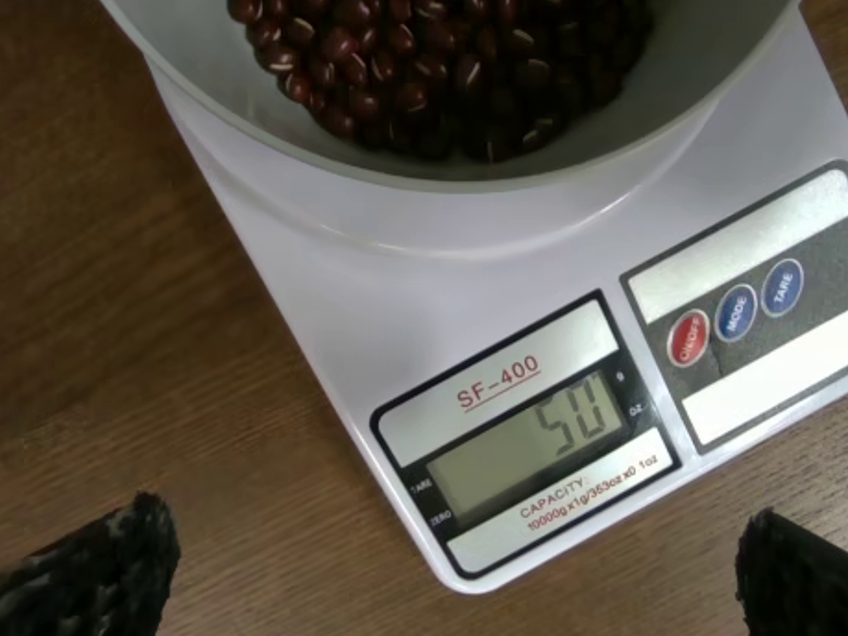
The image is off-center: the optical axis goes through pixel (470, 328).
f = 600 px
**Question:** Roughly where is the display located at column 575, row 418 relative to the camera, in meters? Use x right, y down, z forward for the axes and give x, y, z.
**Answer:** 0.028, 0.024, 0.159

